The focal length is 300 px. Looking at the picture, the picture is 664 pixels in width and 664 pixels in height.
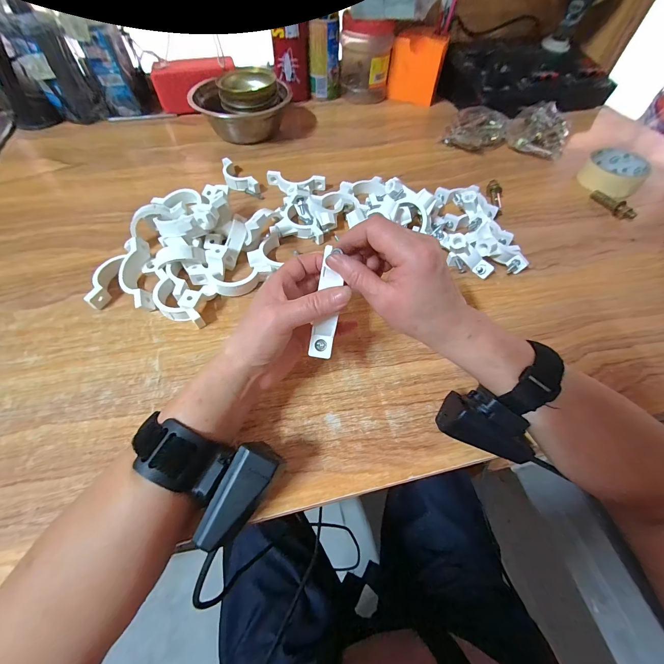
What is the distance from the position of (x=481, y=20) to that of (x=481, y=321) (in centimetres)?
84.5

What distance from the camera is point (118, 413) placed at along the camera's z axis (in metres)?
0.27

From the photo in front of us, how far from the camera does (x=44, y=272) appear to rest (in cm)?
36.6

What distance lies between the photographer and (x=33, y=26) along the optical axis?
0.46 meters

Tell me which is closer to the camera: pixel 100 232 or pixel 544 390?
pixel 544 390

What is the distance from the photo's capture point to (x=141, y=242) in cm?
35.0

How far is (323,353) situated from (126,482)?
0.505 feet

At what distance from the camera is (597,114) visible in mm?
650

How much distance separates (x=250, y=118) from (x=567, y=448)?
0.60m

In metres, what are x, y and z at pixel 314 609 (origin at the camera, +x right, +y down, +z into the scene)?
(-0.023, 0.362, 0.393)

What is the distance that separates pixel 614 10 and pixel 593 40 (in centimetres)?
4.9

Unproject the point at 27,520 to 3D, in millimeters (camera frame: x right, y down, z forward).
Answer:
(-230, 142, 227)

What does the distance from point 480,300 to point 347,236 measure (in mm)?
209

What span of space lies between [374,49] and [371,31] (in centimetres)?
3.3

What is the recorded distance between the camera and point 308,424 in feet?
0.88

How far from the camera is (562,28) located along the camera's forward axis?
0.64 m

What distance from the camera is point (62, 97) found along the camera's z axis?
526 mm

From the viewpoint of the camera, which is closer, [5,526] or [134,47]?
[5,526]

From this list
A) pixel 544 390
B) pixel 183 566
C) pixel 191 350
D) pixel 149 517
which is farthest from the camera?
pixel 183 566

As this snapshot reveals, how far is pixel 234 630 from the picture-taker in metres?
0.38

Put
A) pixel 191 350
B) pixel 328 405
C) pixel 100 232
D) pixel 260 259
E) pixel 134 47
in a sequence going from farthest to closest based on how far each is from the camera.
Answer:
pixel 134 47, pixel 100 232, pixel 260 259, pixel 191 350, pixel 328 405

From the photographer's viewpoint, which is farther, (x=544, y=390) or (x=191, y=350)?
(x=191, y=350)

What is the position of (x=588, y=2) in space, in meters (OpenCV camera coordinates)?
(0.497, -0.638, 0.582)
